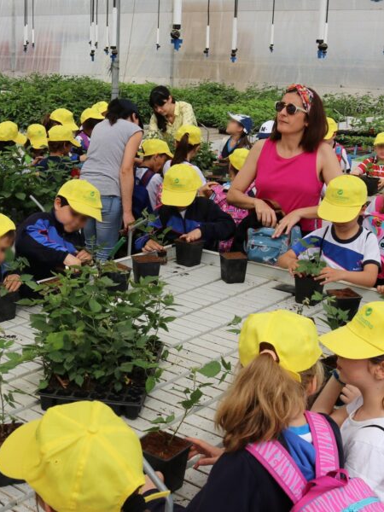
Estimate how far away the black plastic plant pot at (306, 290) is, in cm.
404.7
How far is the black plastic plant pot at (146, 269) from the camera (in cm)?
429.3
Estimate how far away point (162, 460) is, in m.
2.420
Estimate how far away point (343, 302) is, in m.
3.783
